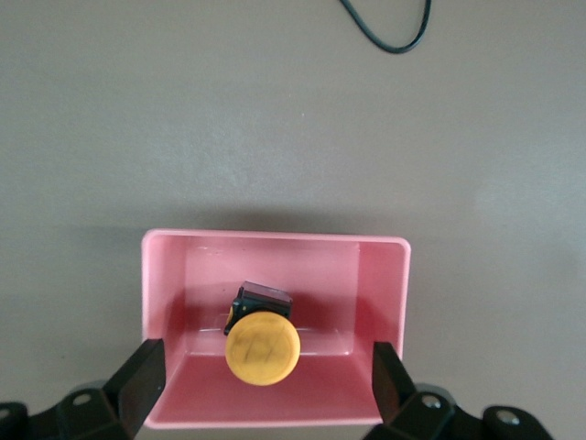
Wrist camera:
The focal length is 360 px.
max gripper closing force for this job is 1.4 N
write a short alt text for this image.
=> gripper over a pink bin holding a round yellow item
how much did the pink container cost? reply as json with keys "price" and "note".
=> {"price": null, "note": "can't tell the price from a photo"}
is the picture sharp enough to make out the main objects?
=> yes, fairly sharp
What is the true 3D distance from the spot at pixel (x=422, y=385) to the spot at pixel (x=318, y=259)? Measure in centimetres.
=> 13.3cm.
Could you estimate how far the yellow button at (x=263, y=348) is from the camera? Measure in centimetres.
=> 18.1cm.
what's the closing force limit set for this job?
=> 1.4 N
